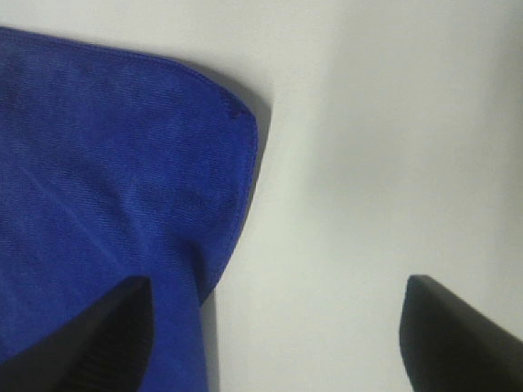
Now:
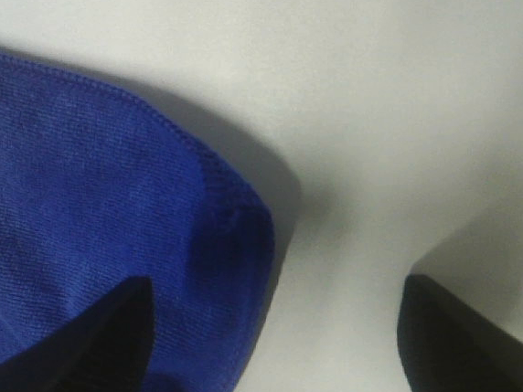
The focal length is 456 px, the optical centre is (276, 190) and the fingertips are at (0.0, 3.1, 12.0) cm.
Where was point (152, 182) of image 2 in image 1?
[182, 117]
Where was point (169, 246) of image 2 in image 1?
[193, 157]
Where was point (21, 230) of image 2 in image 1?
[91, 160]
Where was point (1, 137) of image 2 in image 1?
[82, 98]
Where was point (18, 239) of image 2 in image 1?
[89, 165]
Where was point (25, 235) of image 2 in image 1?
[93, 162]
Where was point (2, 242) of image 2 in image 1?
[79, 167]
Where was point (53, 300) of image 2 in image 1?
[114, 201]
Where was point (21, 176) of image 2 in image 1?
[94, 122]
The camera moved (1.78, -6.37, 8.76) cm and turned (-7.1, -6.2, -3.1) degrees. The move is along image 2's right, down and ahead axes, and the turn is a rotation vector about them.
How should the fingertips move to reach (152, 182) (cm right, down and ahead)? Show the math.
Match in image 1: (182, 117)
Lens distortion: small
Corrected for the turn = (182, 117) rotated by (7.1, 6.2, 3.1) degrees = (236, 55)
Disparity in y = 55 - 182 = -127 px
Pixels from centre = 55 - 190 = -135 px
Depth = (focal length · move down - pixels from centre · move ahead) / disparity = (456 · (-6.37) - (-135) · 8.76) / (-127) = (-2904.72 - (-1182.6)) / (-127) = -1722.12 / (-127) = 13.6 cm
Right of the camera = (x - centre x) · depth / focal length = (152 - 276) · 13.6 / 456 = -3.7 cm
Down from the camera = (y - centre y) · depth / focal length = (182 - 190) · 13.6 / 456 = -0.2 cm
Offset = (right, down, depth) - fingertips = (-3.7, -0.2, 13.6) - (0.0, 3.1, 12.0) = (-3.7, -3.3, 1.6) cm
Would closing now pinch that exact spot? no
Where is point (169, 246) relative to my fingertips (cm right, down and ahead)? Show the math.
Match in image 1: (193, 157)
Lens distortion: small
Corrected for the turn = (193, 157) rotated by (7.1, 6.2, 3.1) degrees = (246, 97)
Disparity in y = 97 - 246 = -149 px
Pixels from centre = 97 - 190 = -93 px
Depth = (focal length · move down - pixels from centre · move ahead) / disparity = (456 · (-6.37) - (-93) · 8.76) / (-149) = (-2904.72 - (-814.68)) / (-149) = -2090.04 / (-149) = 14.0 cm
Right of the camera = (x - centre x) · depth / focal length = (169 - 276) · 14.0 / 456 = -3.3 cm
Down from the camera = (y - centre y) · depth / focal length = (246 - 190) · 14.0 / 456 = 1.7 cm
Offset = (right, down, depth) - fingertips = (-3.3, 1.7, 14.0) - (0.0, 3.1, 12.0) = (-3.3, -1.4, 2.0) cm
Would closing now pinch that exact spot? no
